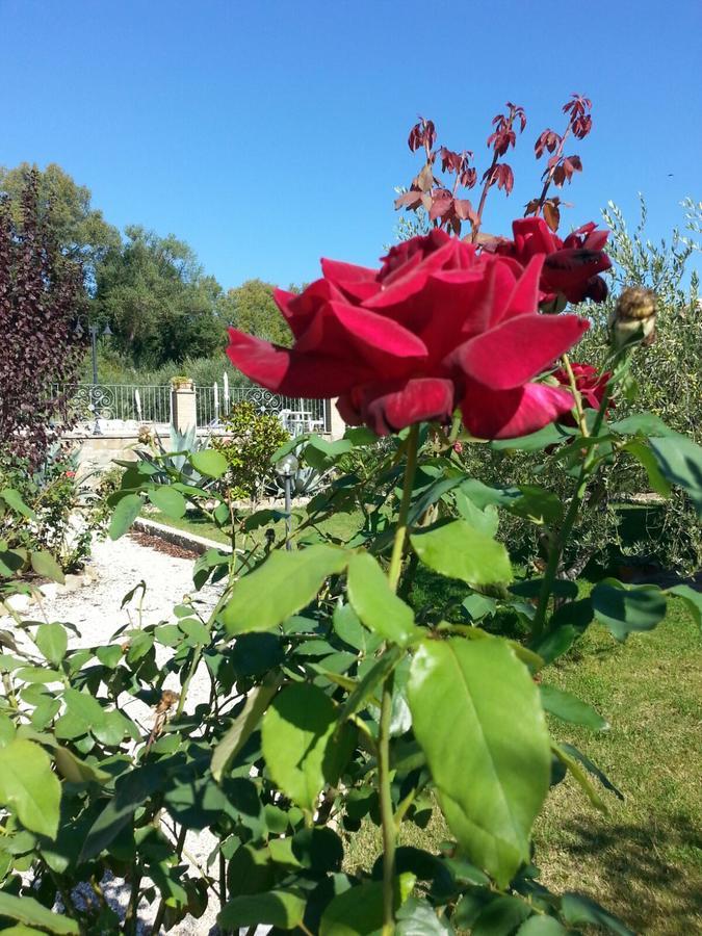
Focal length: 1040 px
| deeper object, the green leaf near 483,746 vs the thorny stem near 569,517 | the thorny stem |
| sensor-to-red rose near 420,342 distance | 336 mm |
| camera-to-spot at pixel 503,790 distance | 311 mm |
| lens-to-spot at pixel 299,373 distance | 348 mm |
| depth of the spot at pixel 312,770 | 349 mm |
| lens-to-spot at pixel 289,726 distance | 352 mm |
